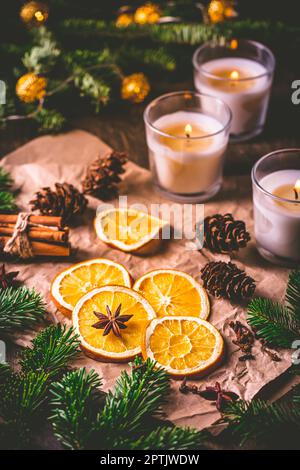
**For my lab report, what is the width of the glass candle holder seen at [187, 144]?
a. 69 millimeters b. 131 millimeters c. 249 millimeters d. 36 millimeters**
a

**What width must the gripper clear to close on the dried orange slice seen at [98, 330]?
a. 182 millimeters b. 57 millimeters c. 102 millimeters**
b

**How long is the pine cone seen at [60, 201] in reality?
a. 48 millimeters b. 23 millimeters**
a

